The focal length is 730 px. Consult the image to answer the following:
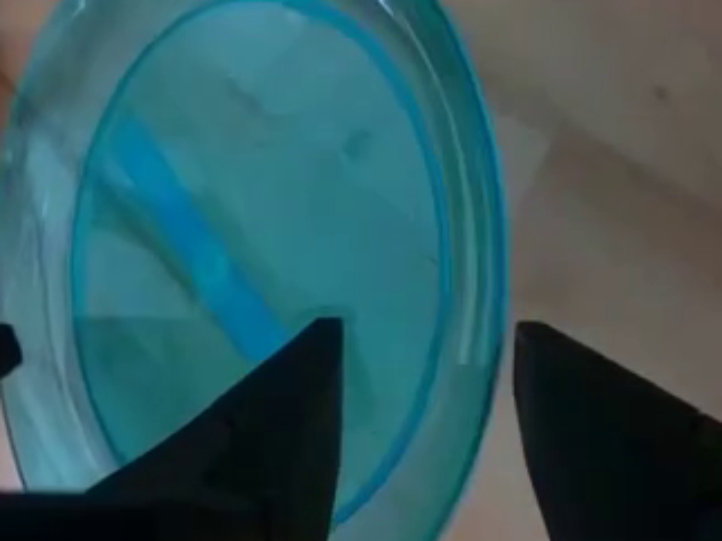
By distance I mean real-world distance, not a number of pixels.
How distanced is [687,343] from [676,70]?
0.180ft

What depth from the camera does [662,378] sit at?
153 mm

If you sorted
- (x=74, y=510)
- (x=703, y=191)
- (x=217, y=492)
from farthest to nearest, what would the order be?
(x=703, y=191) > (x=217, y=492) > (x=74, y=510)

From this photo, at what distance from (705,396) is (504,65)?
0.277 ft

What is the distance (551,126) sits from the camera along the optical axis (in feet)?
0.526

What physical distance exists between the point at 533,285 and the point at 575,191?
0.025 meters

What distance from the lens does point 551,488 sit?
9.2cm

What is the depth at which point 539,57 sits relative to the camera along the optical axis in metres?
0.160

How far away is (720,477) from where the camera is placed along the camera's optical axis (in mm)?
62

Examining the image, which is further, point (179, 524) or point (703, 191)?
point (703, 191)

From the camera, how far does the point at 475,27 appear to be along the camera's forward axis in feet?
0.559

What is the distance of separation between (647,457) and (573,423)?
0.055ft

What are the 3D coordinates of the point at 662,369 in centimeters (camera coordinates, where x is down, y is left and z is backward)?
(2.1, -6.4, -15.3)

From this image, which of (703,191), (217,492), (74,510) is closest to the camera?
(74,510)

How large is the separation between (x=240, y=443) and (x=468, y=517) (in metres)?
0.151

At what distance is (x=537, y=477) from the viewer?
9.5 centimetres

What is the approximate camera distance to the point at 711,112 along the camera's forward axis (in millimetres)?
135

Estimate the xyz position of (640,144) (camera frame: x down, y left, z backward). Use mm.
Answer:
(-26, -57, -146)

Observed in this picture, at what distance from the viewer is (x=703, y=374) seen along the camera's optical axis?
5.76 inches

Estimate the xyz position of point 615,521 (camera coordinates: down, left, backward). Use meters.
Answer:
(0.026, -0.026, -0.075)

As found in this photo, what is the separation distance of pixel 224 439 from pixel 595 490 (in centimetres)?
4.0
